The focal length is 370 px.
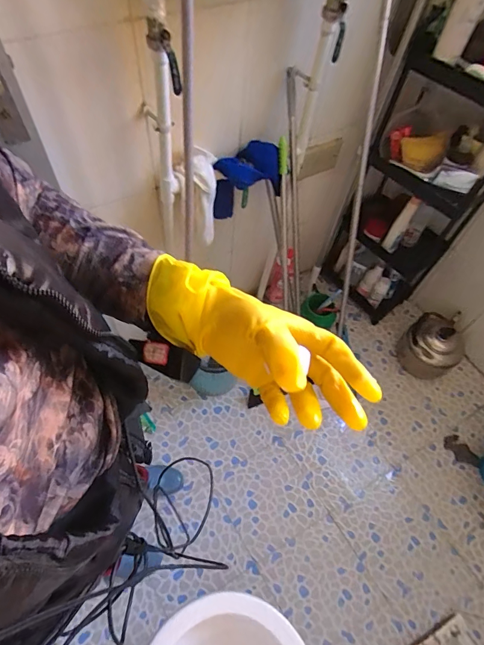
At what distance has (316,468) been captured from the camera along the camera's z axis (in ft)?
3.925

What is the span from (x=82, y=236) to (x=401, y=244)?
1232 mm

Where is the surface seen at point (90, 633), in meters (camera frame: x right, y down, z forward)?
(-0.421, 0.871, 0.872)

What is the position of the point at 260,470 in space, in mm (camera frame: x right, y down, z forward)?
(64, 518, 1172)

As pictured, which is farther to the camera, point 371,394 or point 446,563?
point 446,563

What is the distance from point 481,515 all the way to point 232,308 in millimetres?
1329

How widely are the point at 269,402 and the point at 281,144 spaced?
2.750ft

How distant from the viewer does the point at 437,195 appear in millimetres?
1152

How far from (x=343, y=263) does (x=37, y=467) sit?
141.1 cm

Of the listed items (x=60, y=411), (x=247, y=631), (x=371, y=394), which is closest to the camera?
(x=60, y=411)

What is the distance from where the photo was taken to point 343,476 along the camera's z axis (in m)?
1.191

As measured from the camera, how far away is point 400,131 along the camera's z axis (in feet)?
3.754

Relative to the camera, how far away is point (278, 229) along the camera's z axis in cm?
118.7

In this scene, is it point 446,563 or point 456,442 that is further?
point 456,442

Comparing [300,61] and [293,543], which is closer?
[300,61]

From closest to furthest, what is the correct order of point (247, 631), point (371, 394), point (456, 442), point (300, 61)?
point (371, 394), point (247, 631), point (300, 61), point (456, 442)

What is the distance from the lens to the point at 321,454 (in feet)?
4.013

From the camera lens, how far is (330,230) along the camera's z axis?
1.435 metres

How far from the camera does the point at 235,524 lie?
1.064 metres

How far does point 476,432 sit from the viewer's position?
51.44 inches

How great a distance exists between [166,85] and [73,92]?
18.9 cm

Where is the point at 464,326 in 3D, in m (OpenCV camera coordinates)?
(0.840, 0.045, 1.413)

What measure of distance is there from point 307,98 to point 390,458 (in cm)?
109.4
